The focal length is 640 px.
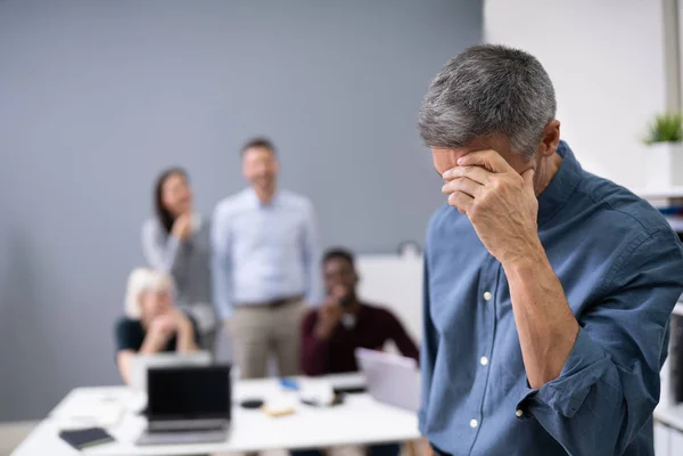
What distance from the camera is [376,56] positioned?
464 cm

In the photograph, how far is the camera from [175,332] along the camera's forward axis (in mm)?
3217

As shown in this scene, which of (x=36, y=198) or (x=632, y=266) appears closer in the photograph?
(x=632, y=266)

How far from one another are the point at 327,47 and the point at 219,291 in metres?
1.91

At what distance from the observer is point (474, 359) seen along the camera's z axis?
1156 mm

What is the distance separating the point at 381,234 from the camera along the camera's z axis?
4676 millimetres

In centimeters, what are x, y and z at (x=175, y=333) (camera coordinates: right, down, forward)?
(-83, 53, 322)

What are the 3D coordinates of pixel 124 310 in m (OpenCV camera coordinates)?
(-1.48, 0.56, 4.37)

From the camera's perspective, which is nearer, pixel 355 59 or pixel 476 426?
pixel 476 426

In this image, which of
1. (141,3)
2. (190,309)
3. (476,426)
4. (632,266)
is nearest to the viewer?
(632,266)

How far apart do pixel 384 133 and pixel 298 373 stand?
1861mm

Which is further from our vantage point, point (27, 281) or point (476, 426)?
point (27, 281)

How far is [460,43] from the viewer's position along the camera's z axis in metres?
4.69

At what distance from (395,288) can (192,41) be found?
2201 mm

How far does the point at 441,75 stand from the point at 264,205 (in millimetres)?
3066

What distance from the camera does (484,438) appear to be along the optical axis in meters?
1.08

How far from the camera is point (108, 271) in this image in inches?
172

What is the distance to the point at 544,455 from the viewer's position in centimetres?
103

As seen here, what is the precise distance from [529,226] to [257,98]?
152 inches

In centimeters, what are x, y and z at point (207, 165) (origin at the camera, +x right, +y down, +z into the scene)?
(-93, -43, 448)

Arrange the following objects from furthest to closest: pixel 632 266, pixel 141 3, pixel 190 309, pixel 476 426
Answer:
pixel 141 3, pixel 190 309, pixel 476 426, pixel 632 266

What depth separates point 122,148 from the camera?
439cm

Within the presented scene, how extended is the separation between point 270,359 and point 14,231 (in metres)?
1.92
